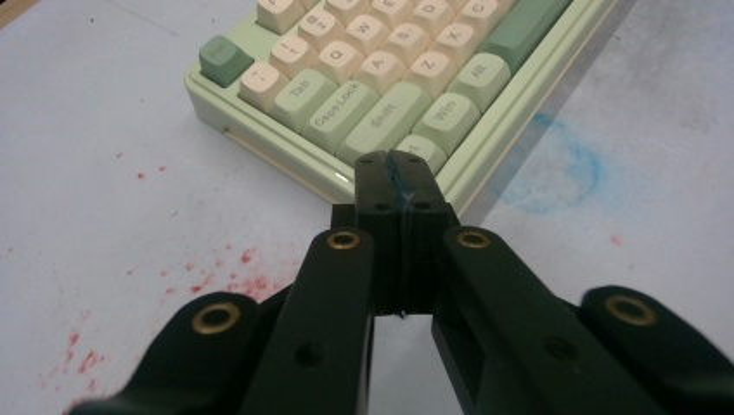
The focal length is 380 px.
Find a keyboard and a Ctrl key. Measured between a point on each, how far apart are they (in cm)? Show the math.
Keyboard: at (338, 80), depth ≈ 16.0 cm
Ctrl key: at (225, 61), depth ≈ 16.5 cm
Gap in the image plane ≈ 5.1 cm
Depth gap = 16.5 − 16.0 = 0.5 cm
Total distance = √(gap in the image plane² + depth gap²) = √(5.1² + 0.5²) = 5.1 cm
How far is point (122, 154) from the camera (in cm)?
20.3
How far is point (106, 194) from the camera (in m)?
0.192
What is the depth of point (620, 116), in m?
0.158
